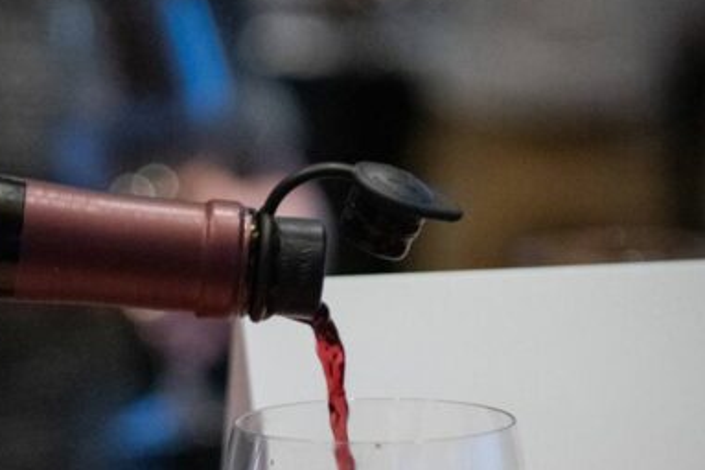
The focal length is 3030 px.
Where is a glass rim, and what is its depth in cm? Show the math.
Location: (367, 435)
Opposite edges: (231, 428), (518, 421)
Size in pixels = √((518 − 231)² + (428 − 421)²) = 287 px
Actual size ≈ 6.5 cm
Depth = focal length × actual size / size in pixels = 3030 × 6.5 / 287 = 68.6 cm
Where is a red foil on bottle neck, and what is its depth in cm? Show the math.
Location: (133, 253)
Opposite edges: (23, 240), (247, 262)
Size in pixels = √((247 − 23)² + (262 − 240)²) = 225 px
Actual size ≈ 4.7 cm
Depth = focal length × actual size / size in pixels = 3030 × 4.7 / 225 = 63.3 cm
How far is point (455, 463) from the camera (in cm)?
64.5
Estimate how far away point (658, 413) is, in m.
0.744
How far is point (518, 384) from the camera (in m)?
0.742
